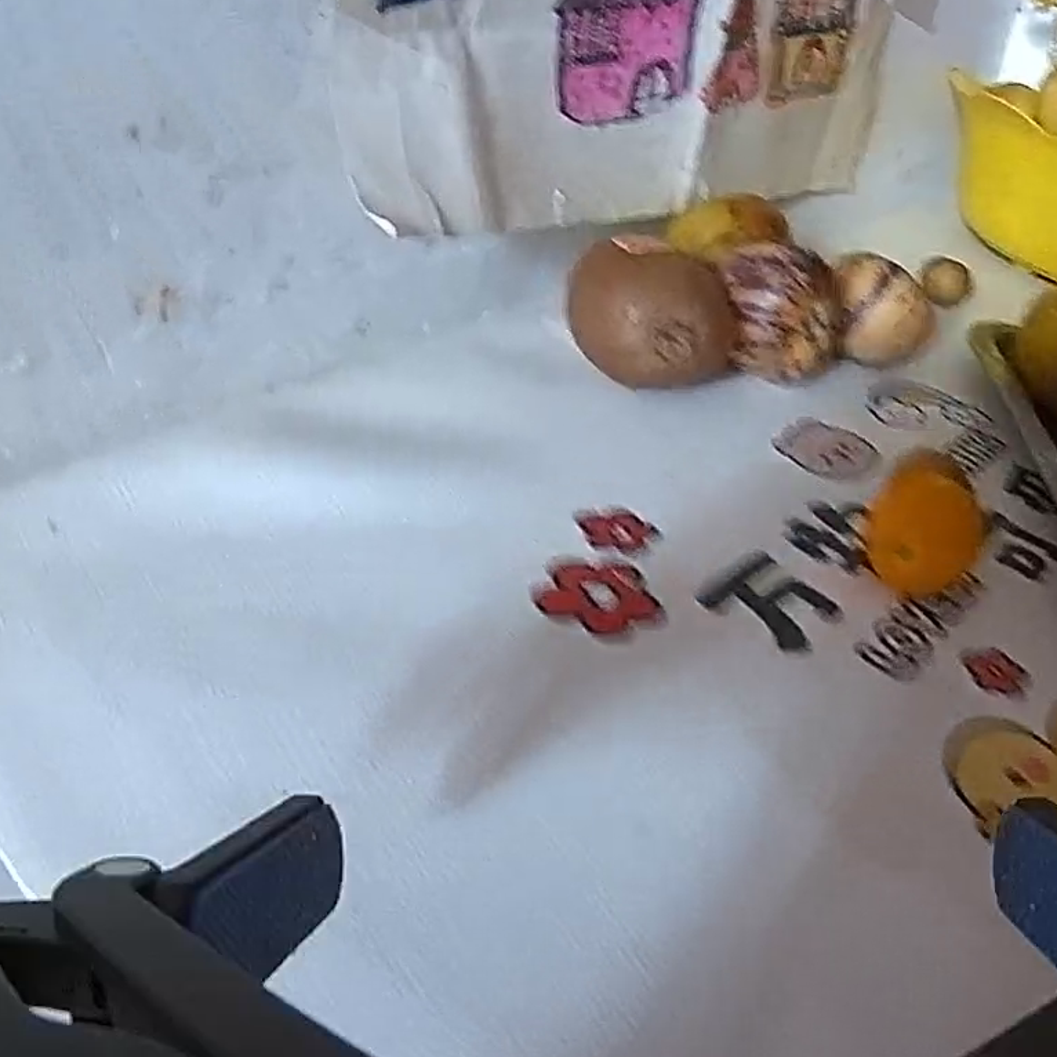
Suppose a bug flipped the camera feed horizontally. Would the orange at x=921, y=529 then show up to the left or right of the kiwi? left
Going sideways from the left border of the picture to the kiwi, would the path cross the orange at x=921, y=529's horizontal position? no
